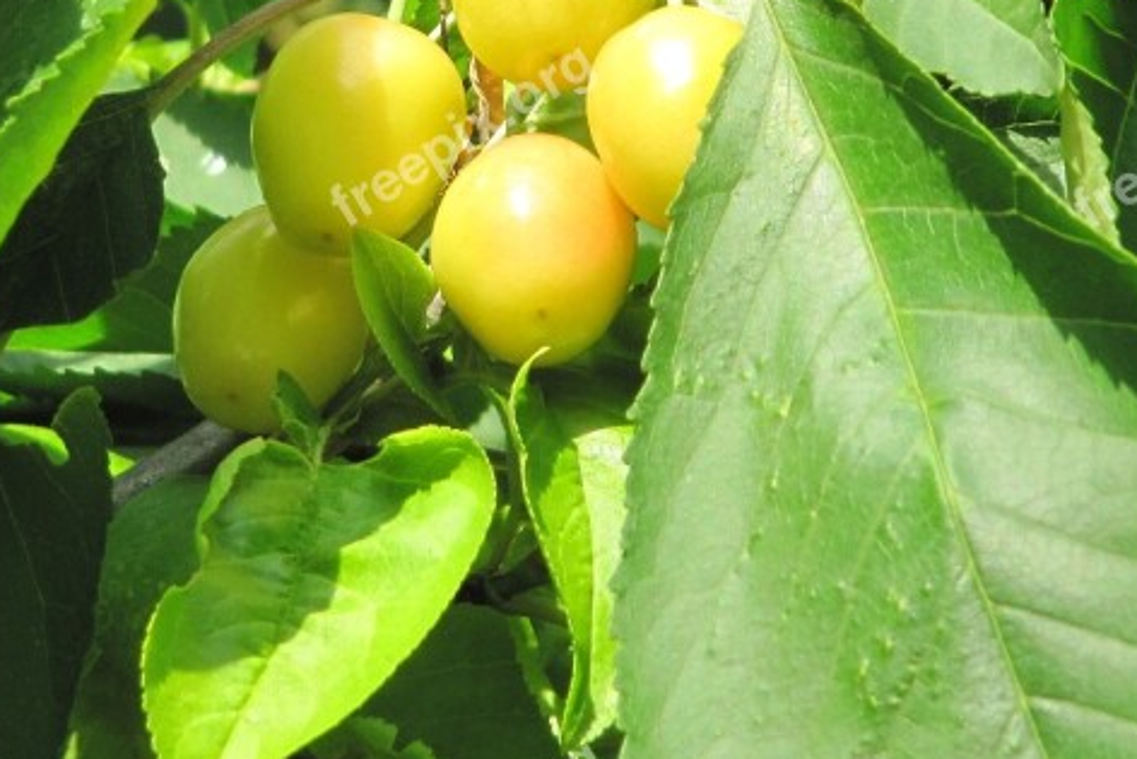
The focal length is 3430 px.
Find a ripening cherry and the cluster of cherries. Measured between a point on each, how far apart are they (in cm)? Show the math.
Ripening cherry: pixel (357, 128), depth ~ 27.8 cm
Cluster of cherries: pixel (415, 138), depth ~ 28.0 cm
Difference across the image ~ 0.5 cm
Depth difference = 28.0 - 27.8 = 0.2 cm
Distance = sqrt(difference across the image**2 + depth difference**2) = sqrt(0.5**2 + 0.2**2) = 0.5 cm
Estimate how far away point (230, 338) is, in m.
0.287
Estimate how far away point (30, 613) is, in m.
0.283
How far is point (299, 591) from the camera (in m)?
0.262
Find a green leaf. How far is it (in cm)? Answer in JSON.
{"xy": [935, 495], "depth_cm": 24.8}
